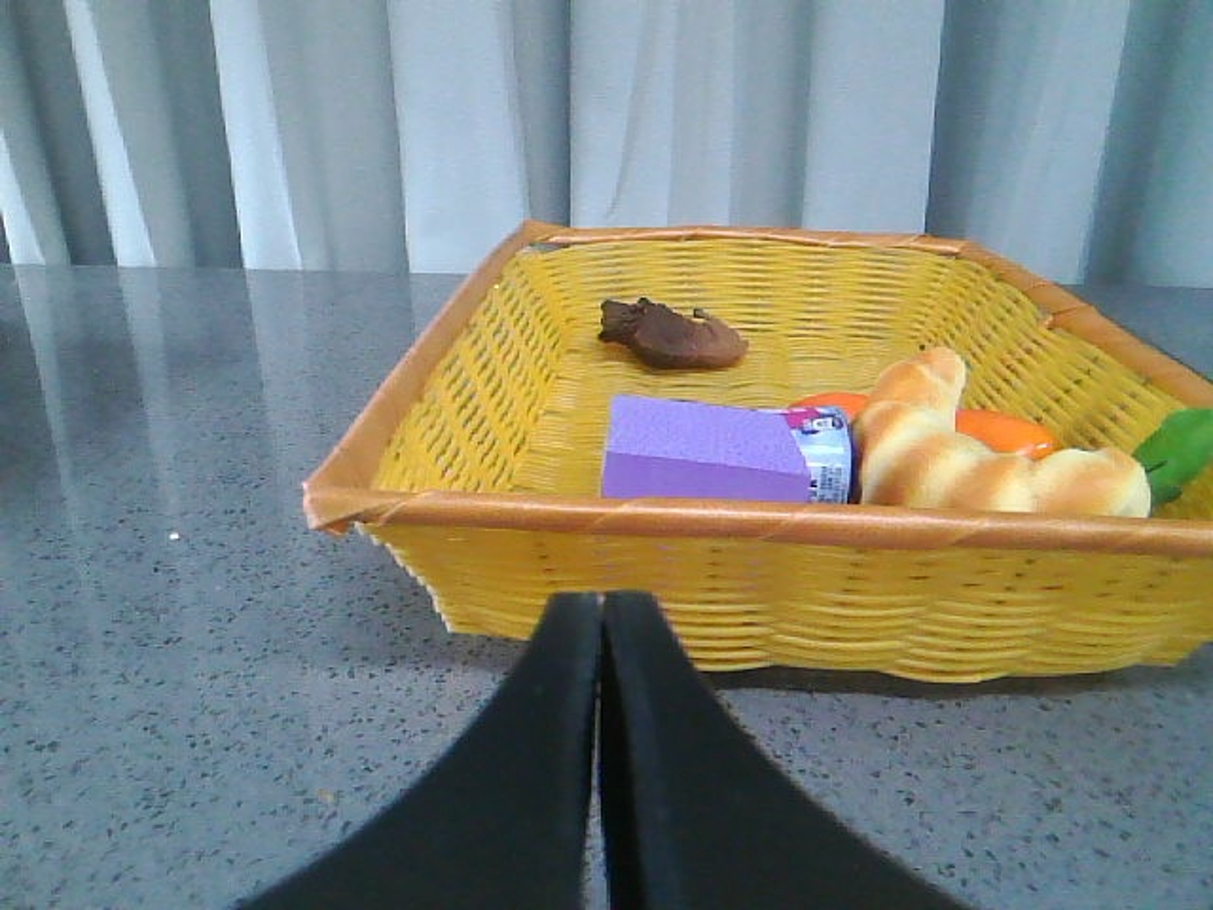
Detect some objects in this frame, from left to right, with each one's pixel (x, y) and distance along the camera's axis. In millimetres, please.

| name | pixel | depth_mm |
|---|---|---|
| yellow basket | [476, 461] | 358 |
| purple box | [654, 446] | 281 |
| dark brown object | [660, 336] | 505 |
| twisted bread | [908, 442] | 324 |
| orange carrot | [997, 431] | 348 |
| green vegetable | [1181, 446] | 309 |

